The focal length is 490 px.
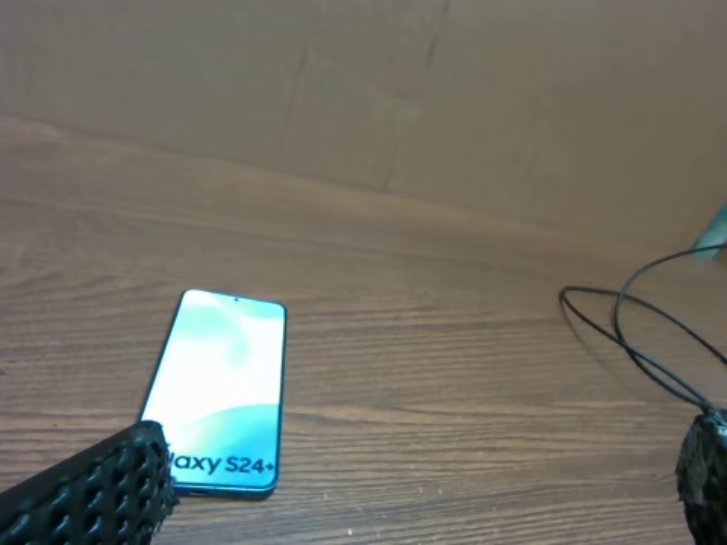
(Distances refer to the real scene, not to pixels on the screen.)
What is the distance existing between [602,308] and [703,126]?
0.43 m

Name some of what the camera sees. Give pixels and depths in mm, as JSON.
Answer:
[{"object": "cardboard wall", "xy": [380, 76], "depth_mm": 585}]

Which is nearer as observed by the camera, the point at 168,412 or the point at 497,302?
the point at 168,412

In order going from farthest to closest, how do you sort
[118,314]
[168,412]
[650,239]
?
1. [650,239]
2. [118,314]
3. [168,412]

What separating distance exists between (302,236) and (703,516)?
0.44 meters

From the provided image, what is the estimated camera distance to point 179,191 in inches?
19.53

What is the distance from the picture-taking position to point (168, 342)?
31.5 cm

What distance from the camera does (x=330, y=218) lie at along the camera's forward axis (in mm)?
548

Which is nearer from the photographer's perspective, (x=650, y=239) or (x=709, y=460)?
(x=709, y=460)

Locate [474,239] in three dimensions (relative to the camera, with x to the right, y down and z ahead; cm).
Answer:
(14.4, -4.2, 62.5)

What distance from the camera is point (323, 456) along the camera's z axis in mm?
290

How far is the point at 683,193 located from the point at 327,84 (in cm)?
66.1

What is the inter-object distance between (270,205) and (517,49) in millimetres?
369

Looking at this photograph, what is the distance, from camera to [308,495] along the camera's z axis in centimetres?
26.7

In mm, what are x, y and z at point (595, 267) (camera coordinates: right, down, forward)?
(336, -8, 681)

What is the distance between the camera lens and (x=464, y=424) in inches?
13.55

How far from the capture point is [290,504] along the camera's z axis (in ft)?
0.85

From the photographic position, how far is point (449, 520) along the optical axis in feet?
0.91
